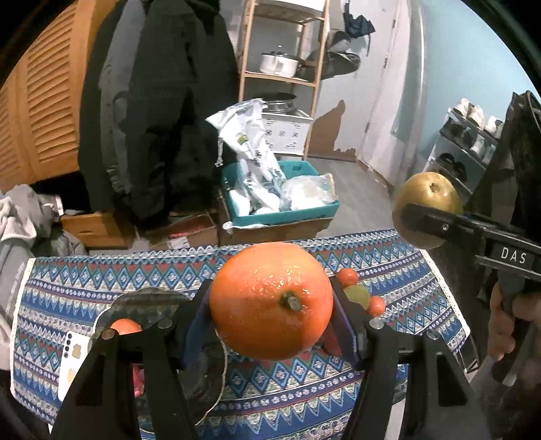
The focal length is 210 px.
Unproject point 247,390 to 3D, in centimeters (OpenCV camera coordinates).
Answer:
(-3.2, 23.2, 22.9)

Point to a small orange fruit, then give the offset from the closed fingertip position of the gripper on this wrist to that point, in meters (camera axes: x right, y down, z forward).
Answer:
(126,327), offset (-0.226, 0.122, 0.113)

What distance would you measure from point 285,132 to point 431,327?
31.11 inches

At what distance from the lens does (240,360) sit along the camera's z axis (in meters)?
0.26

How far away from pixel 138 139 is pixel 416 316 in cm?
78.6

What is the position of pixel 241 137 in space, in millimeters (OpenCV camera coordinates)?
(-71, -239, 506)

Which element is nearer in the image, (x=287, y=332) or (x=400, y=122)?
(x=287, y=332)

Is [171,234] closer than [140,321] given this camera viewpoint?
No

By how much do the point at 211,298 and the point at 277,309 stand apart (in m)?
0.03

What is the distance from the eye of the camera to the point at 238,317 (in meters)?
0.08

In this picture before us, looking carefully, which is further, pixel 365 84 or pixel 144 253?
pixel 365 84

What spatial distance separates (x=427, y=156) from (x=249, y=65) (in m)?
1.33

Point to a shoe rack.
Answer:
[470,149]

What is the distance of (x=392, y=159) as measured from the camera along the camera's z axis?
1.52m

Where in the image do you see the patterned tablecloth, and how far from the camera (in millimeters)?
(304, 399), 237 millimeters

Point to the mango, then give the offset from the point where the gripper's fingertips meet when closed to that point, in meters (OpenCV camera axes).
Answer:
(427, 201), offset (0.112, -0.054, -0.016)

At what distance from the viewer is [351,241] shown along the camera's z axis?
1.609ft

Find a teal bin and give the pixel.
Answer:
(281, 217)

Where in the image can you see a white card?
[73, 362]

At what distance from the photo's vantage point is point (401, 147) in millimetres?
1399

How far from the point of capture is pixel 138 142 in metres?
0.39

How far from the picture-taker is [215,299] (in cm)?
8.9

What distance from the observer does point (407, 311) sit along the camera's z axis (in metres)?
0.38
